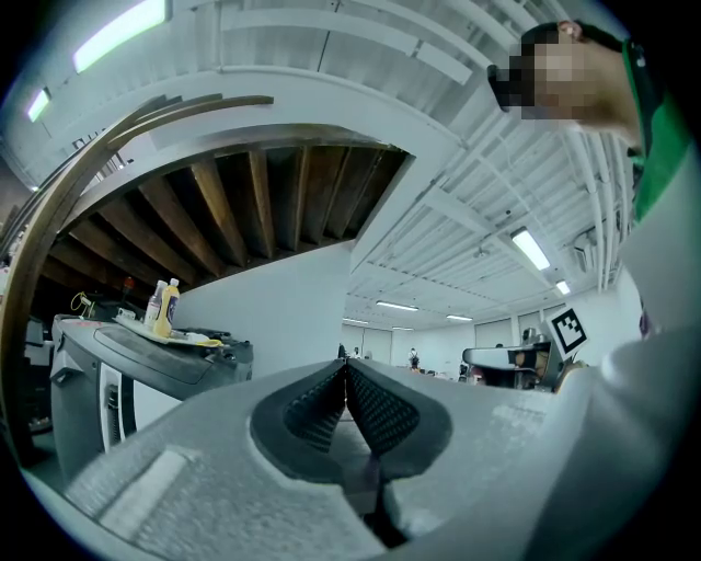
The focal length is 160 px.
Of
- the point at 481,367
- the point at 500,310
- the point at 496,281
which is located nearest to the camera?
the point at 481,367

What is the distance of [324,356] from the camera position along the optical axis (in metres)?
1.608

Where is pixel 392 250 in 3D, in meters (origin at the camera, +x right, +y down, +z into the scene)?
(0.697, -0.432, 2.462)

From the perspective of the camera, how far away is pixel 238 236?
1.214m

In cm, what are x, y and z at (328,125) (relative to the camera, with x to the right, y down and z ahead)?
(-11.3, -91.5, 77.6)

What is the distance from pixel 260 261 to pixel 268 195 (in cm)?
82.4

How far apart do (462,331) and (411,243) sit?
5.292 metres

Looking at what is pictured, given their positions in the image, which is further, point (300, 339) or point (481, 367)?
point (300, 339)

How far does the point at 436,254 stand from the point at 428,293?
1.654 meters

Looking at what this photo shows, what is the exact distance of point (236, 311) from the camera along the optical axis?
143.7cm

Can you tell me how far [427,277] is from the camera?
3093mm

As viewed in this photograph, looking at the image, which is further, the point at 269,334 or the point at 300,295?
the point at 300,295

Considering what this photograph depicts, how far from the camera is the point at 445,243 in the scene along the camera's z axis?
211.6cm

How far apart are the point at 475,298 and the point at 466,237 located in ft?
8.960

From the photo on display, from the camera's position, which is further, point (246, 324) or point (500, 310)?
point (500, 310)

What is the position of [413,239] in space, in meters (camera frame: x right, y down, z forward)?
(0.913, -0.540, 2.158)

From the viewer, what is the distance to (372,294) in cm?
432.1

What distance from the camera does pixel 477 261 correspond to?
231.9 cm

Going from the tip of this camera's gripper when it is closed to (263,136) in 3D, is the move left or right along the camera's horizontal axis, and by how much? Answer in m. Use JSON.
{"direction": "left", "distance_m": 0.401}

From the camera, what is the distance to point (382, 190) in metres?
1.440

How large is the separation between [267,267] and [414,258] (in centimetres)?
214.9

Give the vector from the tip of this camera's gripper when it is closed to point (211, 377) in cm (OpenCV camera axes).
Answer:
(-40.5, 23.8, 25.2)

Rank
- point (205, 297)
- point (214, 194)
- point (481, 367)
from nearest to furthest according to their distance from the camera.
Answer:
point (481, 367)
point (214, 194)
point (205, 297)

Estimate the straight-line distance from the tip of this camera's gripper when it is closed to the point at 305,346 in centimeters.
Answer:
164.1

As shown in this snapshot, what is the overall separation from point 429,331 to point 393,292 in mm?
3881

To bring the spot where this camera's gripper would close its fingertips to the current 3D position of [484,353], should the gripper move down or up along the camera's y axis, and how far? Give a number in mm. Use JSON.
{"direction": "down", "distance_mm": 55}

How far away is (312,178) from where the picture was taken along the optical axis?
3.495ft
